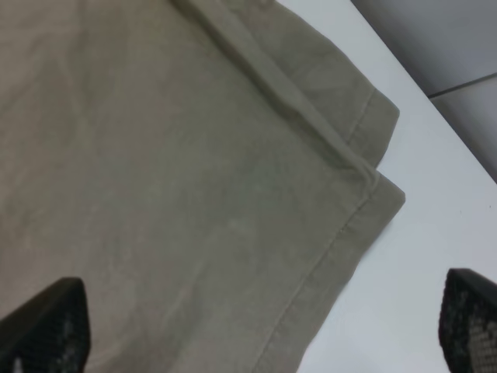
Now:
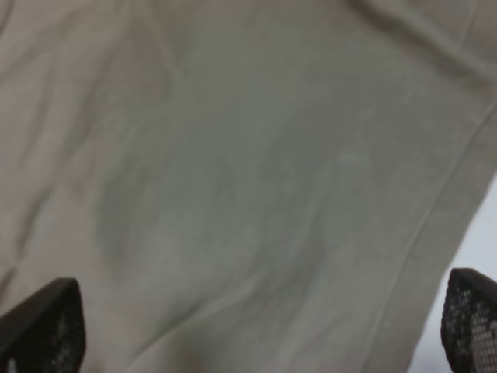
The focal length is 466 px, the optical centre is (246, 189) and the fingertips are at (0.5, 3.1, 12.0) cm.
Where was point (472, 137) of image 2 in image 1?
[345, 223]
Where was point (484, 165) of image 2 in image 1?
[353, 250]
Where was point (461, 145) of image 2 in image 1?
[335, 230]
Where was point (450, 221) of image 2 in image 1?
[319, 297]
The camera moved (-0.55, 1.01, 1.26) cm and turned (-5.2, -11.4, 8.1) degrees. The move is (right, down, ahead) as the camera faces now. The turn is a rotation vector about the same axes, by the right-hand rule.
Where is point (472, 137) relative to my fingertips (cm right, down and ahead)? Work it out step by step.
In image 1: (345, 223)
Lens distortion: small, but the point shifts too little to triangulate reliably
Depth by eye ≈ 24.1 cm
Right of the camera ≈ 11.5 cm
Down from the camera ≈ -2.6 cm
From the fingertips = (right, down, depth) − fingertips = (11.5, -2.6, 24.1) − (0.5, 3.1, 12.0) = (11.0, -5.7, 12.1) cm
Between the fingers? no
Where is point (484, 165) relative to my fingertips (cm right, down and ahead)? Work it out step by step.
In image 1: (353, 250)
Lens distortion: small, but the point shifts too little to triangulate reliably
Depth by eye ≈ 23.6 cm
Right of the camera ≈ 11.9 cm
Down from the camera ≈ -1.2 cm
From the fingertips = (right, down, depth) − fingertips = (11.9, -1.2, 23.6) − (0.5, 3.1, 12.0) = (11.4, -4.3, 11.6) cm
Between the fingers? no
